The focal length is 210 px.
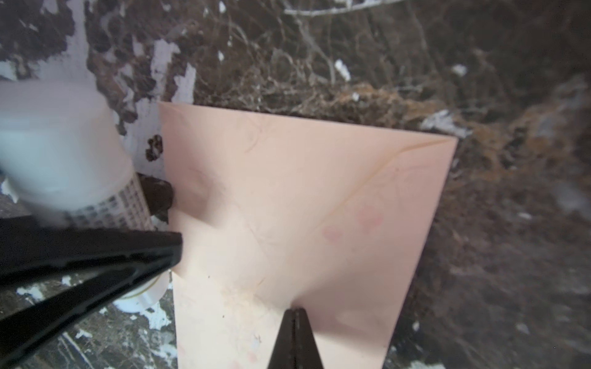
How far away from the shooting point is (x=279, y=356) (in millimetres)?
64

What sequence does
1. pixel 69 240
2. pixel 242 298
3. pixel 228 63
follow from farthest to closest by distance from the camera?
pixel 242 298
pixel 228 63
pixel 69 240

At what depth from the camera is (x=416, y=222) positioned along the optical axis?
0.074 metres

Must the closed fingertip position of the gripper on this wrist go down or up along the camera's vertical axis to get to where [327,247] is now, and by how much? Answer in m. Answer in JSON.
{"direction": "up", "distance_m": 0.027}

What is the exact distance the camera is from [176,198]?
98 mm

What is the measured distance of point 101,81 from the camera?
0.311ft

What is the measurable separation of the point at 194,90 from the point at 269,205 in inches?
2.10

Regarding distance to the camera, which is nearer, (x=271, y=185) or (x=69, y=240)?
(x=69, y=240)

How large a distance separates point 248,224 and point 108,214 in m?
0.047

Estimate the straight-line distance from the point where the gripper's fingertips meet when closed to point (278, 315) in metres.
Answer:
0.011

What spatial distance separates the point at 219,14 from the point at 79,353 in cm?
25.0

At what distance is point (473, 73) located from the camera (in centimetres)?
6.1

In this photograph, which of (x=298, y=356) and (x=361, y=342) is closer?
(x=298, y=356)

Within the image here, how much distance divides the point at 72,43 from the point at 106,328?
16.6 cm

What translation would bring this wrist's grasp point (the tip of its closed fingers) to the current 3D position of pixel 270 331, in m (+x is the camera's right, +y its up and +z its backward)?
(-0.011, -0.017, -0.008)

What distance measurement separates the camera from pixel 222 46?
77 mm

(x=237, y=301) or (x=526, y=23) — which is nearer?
(x=526, y=23)

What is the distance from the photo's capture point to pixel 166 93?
8.8 cm

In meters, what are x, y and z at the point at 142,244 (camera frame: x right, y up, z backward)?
(-0.048, -0.018, -0.066)

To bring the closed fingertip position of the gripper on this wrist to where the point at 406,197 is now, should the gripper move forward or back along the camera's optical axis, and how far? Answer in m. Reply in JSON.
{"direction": "back", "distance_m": 0.022}

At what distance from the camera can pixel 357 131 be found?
0.235ft

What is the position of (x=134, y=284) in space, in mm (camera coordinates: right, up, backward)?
(-57, -34, -75)

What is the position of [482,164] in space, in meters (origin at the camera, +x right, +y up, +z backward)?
(0.060, 0.006, -0.066)

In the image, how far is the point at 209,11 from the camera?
0.075 meters

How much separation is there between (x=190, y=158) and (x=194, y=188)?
0.041 ft

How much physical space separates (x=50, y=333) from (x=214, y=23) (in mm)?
109

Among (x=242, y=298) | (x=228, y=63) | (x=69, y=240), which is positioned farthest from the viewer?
(x=242, y=298)
